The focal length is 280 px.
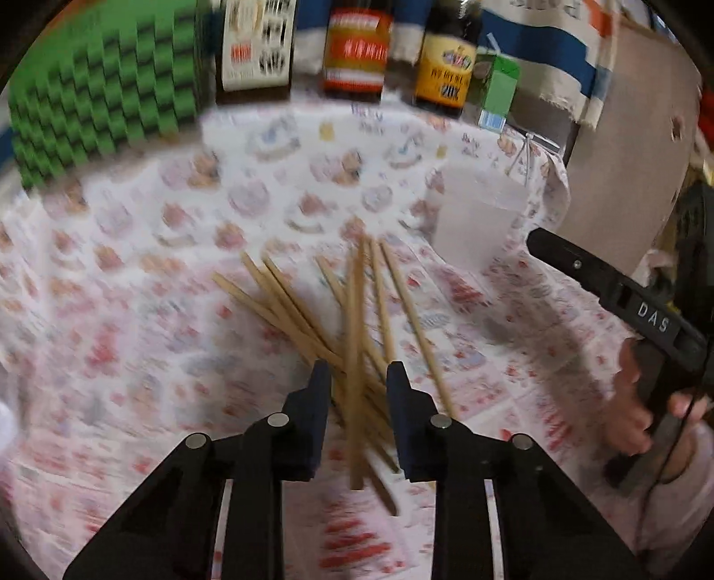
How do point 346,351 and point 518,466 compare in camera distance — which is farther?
point 346,351

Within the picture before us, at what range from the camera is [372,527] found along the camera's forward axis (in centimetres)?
11.3

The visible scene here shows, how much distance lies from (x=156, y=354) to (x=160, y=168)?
148mm

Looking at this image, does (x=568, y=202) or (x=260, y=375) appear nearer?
(x=260, y=375)

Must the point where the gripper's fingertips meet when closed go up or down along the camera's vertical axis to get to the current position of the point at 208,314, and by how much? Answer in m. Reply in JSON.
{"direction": "up", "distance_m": 0.021}

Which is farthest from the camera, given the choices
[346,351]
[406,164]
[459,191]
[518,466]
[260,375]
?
[406,164]

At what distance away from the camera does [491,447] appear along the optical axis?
6.5 cm

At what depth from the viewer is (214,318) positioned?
0.669ft

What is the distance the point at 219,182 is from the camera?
196 mm

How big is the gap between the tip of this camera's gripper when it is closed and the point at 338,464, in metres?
0.064

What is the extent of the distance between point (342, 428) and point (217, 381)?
0.091 metres

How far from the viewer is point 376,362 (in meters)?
0.193

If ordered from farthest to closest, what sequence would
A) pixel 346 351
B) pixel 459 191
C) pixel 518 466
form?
pixel 459 191
pixel 346 351
pixel 518 466

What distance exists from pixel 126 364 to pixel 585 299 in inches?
20.41

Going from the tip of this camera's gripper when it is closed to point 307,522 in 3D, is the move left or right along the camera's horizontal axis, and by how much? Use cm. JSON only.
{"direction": "left", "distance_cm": 2.6}

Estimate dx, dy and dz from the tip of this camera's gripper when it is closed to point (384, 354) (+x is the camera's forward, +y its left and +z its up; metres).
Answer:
(0.070, -0.022, -0.007)

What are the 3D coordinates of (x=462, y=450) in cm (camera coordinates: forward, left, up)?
(6.2, -2.9, -4.2)

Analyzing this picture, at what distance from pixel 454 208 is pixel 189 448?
10.96 inches

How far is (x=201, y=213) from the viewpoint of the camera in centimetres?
20.8

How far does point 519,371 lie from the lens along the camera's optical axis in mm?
196

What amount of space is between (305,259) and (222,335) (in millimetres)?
114

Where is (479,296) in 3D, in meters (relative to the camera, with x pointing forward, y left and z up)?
(0.260, -0.127, 0.002)

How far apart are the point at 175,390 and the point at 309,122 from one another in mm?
230

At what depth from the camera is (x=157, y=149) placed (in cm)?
14.8

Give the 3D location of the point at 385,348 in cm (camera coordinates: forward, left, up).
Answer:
(20.3, -2.2, -3.8)

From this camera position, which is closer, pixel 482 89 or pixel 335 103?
pixel 335 103

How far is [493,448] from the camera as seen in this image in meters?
0.065
